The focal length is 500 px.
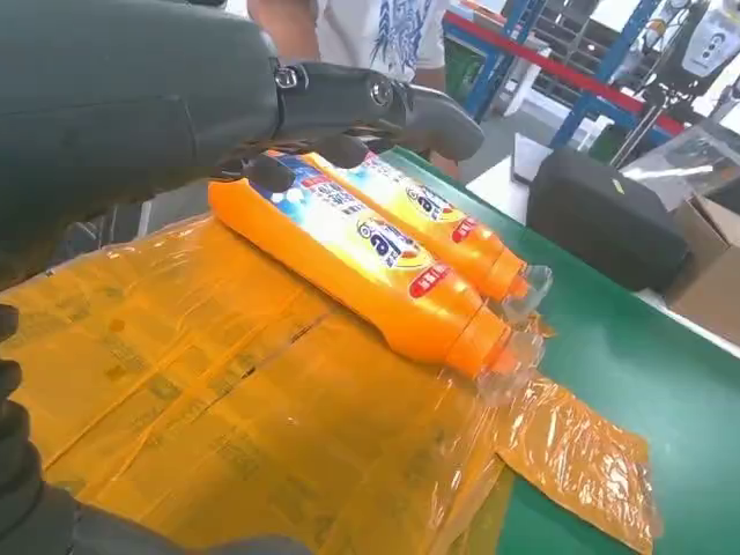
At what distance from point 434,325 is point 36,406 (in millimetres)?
244

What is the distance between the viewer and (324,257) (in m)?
0.382

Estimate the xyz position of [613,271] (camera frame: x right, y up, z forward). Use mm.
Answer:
(349, 9, 708)

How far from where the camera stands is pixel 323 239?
1.239 feet

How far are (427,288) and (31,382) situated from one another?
0.249 m

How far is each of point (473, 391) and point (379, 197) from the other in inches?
7.54

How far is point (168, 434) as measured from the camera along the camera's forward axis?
0.261 metres

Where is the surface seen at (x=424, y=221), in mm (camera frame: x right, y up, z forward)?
(51, 52, 464)

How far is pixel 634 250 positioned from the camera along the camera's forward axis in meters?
0.687

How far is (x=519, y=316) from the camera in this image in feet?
1.587

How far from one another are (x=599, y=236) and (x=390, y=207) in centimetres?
38.9

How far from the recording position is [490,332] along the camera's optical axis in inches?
14.27

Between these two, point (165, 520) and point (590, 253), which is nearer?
point (165, 520)

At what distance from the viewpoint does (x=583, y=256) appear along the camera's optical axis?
71.9cm

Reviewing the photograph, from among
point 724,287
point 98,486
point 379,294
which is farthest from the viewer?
point 724,287

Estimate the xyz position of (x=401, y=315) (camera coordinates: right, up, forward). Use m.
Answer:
(0.023, -0.028, 0.366)

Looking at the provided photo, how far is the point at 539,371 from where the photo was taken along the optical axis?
462 mm

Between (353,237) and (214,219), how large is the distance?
13.8cm

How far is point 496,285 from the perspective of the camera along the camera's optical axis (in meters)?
0.466

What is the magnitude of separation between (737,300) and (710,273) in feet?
0.173

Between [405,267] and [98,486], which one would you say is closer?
[98,486]

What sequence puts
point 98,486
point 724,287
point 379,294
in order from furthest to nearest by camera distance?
point 724,287 → point 379,294 → point 98,486
